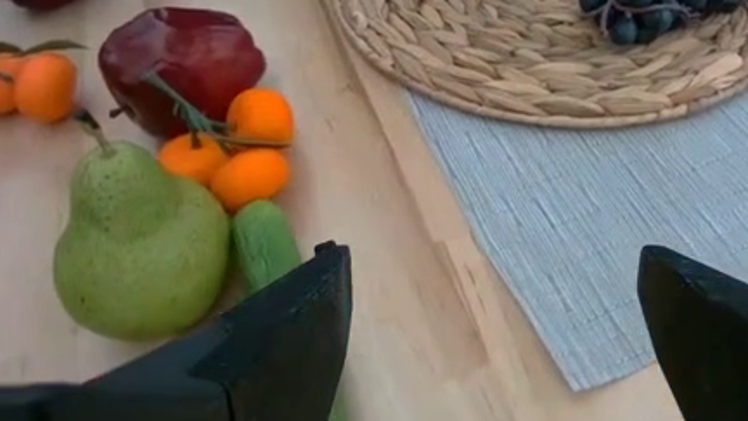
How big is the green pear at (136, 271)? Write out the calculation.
Actual size ≈ 7.7 cm
Edge pixels: (120, 338), (163, 167)
Apparent size = √((163 - 120)² + (338 - 167)²) = 176 px
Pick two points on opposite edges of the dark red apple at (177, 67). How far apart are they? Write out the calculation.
Actual size ≈ 8.2 cm
Edge pixels: (122, 103), (243, 26)
Apparent size = √((243 - 122)² + (103 - 26)²) = 143 px
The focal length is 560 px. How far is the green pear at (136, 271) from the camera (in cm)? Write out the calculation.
Depth = focal length × actual size / apparent size = 560 × 7.7 / 176 = 24.5 cm
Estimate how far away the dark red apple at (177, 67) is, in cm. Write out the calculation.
Depth = focal length × actual size / apparent size = 560 × 8.2 / 143 = 32.1 cm
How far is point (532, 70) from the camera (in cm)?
37.5
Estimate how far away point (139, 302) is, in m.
0.239
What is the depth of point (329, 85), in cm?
39.0
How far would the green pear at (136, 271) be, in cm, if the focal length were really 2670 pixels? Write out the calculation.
Depth = focal length × actual size / apparent size = 2670 × 7.7 / 176 = 116.8 cm
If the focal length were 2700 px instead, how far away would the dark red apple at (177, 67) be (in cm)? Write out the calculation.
Depth = focal length × actual size / apparent size = 2700 × 8.2 / 143 = 154.8 cm
